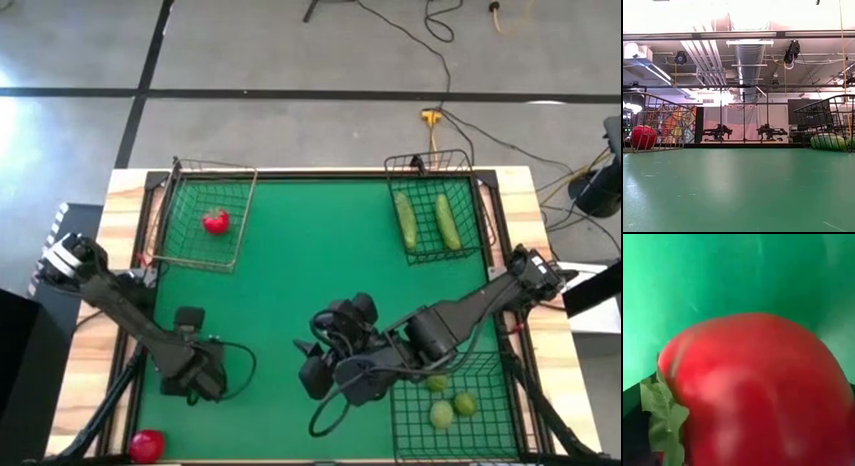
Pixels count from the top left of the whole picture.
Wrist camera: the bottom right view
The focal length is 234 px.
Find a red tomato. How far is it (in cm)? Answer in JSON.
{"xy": [761, 395], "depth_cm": 6.2}
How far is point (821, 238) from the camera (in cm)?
9.2
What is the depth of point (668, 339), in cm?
14.3
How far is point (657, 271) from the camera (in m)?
0.12
